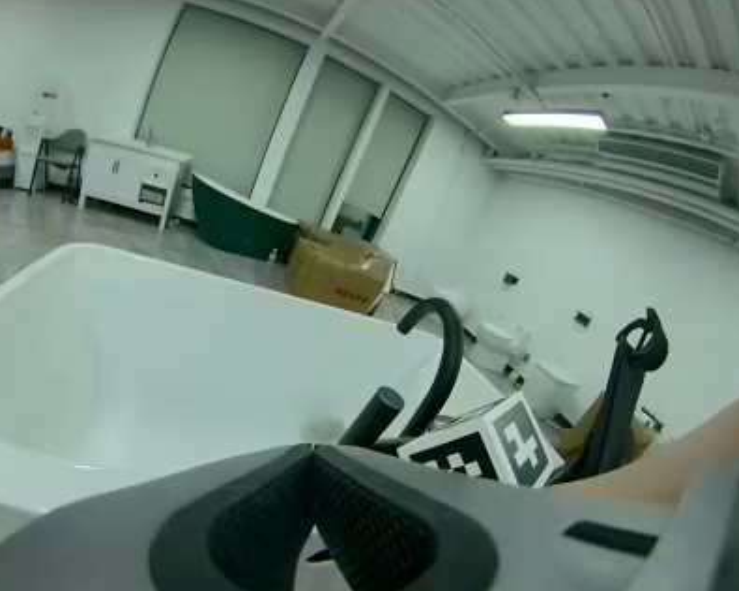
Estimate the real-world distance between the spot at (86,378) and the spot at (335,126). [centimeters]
381 centimetres
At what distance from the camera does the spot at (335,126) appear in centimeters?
341 centimetres
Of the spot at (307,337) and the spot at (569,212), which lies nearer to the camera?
The spot at (307,337)
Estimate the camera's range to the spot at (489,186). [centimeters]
447 centimetres
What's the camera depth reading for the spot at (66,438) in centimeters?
39 centimetres
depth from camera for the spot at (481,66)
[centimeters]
264 centimetres
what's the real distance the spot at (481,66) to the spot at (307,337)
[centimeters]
349 centimetres
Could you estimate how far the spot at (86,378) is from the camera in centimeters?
53 centimetres
